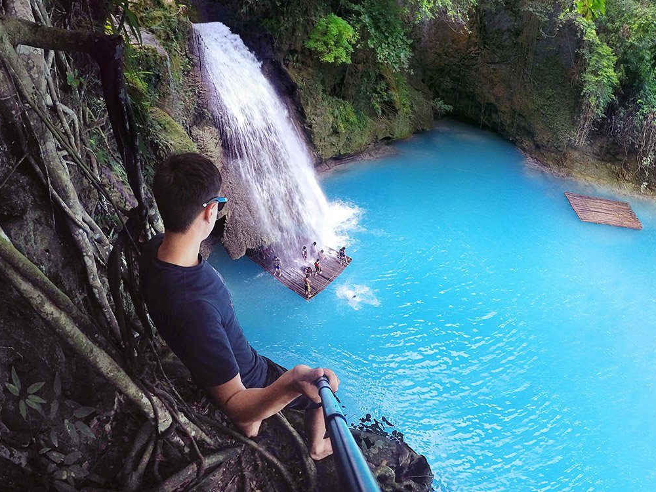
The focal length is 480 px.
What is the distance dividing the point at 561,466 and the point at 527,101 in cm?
844

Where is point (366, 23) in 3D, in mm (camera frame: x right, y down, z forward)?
(720, -4189, 9122)

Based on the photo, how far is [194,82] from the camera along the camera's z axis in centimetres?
684

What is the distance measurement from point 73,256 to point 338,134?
8183 mm

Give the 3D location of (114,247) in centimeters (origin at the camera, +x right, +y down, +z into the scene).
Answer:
(-91, 1, 203)

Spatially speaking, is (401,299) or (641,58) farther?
(641,58)

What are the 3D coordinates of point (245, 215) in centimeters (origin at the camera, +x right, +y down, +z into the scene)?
(-122, -45, 702)

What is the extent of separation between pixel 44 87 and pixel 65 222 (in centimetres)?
64

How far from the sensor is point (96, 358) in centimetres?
210

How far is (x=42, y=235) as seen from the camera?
7.11 ft

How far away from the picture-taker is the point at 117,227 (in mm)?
2773

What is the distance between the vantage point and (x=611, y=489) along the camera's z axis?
5130mm

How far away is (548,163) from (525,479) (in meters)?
7.80

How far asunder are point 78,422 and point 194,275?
1025mm

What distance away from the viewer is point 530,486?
505cm

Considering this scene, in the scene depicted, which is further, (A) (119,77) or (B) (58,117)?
(B) (58,117)

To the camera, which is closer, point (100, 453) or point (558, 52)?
point (100, 453)

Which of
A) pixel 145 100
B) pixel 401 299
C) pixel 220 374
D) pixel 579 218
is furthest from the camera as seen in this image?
pixel 579 218

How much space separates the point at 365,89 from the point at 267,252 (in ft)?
16.0

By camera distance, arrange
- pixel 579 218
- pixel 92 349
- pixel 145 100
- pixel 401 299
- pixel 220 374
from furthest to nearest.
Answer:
pixel 579 218 → pixel 401 299 → pixel 145 100 → pixel 92 349 → pixel 220 374

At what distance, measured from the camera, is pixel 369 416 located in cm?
497

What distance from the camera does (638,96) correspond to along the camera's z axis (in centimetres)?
1007

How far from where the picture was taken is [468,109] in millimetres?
12224
